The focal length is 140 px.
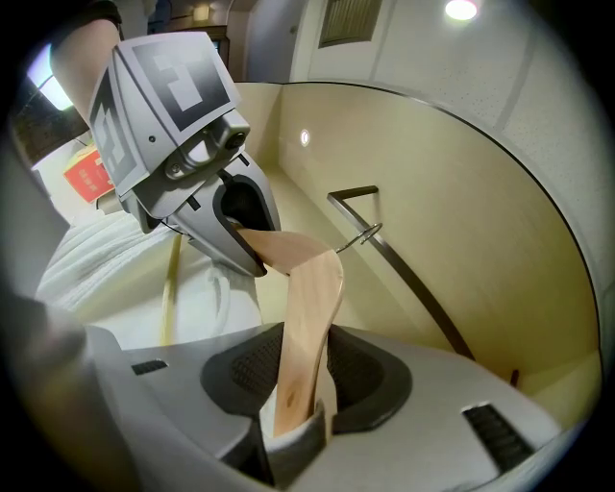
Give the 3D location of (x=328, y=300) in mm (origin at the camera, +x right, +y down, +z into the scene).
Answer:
(14, 37, 101)

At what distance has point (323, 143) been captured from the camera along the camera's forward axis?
565mm

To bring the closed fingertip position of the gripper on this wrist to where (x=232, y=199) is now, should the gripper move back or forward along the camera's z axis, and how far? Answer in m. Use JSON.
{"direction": "forward", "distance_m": 0.030}

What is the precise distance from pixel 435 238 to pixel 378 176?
261 mm

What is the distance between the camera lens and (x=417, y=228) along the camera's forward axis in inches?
14.55

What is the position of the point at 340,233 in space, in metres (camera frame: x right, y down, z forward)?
(0.151, -0.075, 0.679)

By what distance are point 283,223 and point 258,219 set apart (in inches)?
20.41

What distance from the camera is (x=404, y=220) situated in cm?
39.9

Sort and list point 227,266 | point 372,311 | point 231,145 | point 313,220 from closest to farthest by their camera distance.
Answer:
point 231,145 → point 227,266 → point 372,311 → point 313,220

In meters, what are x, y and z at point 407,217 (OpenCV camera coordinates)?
(0.299, -0.094, 0.385)

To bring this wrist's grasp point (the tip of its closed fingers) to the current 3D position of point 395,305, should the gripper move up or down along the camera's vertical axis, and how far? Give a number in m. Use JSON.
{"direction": "down", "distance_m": 0.165}

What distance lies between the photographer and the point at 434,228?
0.324 meters

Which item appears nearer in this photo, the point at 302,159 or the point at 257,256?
the point at 257,256

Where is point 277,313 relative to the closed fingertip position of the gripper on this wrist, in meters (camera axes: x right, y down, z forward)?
(-0.090, 0.147, 0.316)

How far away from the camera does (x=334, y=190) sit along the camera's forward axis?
62.1 centimetres

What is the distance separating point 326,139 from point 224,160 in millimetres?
614

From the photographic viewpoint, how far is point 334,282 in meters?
0.105

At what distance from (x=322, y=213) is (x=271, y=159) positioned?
0.648 m

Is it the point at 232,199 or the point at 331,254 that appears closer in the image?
the point at 331,254

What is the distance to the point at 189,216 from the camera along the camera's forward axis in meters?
0.081

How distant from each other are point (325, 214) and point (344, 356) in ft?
2.331

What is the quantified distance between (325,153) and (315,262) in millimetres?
647

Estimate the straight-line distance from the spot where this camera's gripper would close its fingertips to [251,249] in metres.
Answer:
0.070

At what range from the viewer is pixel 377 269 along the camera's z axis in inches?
21.98

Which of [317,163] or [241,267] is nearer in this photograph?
[241,267]

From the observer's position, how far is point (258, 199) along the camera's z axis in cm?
13.5

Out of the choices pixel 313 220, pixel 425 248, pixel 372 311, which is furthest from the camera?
pixel 313 220
